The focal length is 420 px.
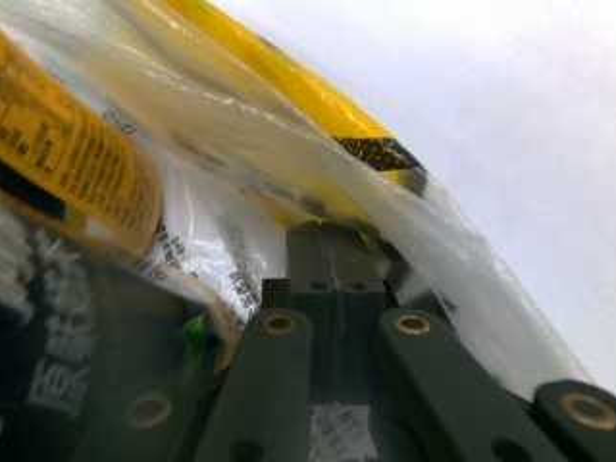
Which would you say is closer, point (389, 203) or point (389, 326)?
point (389, 326)

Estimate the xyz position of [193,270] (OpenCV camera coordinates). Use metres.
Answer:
(-0.035, 0.012, 0.124)

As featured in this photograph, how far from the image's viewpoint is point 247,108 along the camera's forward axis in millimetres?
117

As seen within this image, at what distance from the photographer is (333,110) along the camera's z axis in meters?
0.115

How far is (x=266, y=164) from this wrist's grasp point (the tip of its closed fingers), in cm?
3.0

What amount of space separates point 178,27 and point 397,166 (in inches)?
3.07

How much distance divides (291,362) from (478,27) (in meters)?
0.134

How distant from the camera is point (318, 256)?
9.3 centimetres

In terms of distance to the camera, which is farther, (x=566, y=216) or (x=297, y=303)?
(x=566, y=216)

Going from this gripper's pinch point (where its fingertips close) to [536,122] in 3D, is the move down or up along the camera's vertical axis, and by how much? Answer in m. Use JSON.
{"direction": "up", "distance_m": 0.040}

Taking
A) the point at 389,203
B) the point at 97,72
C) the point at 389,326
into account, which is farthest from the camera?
the point at 97,72

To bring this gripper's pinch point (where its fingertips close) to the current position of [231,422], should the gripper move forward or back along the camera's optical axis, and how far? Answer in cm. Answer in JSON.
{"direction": "back", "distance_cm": 6.2}

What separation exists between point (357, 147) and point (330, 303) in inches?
1.92

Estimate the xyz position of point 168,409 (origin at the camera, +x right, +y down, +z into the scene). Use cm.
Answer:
(-1.9, 2.4, 5.4)

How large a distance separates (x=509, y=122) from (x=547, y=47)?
0.026 m

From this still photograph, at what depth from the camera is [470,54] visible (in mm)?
143

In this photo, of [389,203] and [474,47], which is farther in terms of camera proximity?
[474,47]

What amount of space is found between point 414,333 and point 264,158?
70 mm

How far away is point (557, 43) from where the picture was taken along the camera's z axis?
0.135 meters

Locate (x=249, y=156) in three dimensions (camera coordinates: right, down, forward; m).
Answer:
(-0.017, -0.022, 0.122)

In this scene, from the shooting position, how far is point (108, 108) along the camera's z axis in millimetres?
137

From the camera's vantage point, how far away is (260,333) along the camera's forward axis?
68mm

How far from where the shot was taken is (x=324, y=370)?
0.265 feet

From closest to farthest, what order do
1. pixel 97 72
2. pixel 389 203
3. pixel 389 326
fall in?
pixel 389 326
pixel 389 203
pixel 97 72

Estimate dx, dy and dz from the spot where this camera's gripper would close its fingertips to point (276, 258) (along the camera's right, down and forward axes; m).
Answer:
(-0.011, 0.002, 0.011)

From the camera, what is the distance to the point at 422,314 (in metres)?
0.075

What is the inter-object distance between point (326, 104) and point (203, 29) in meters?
0.046
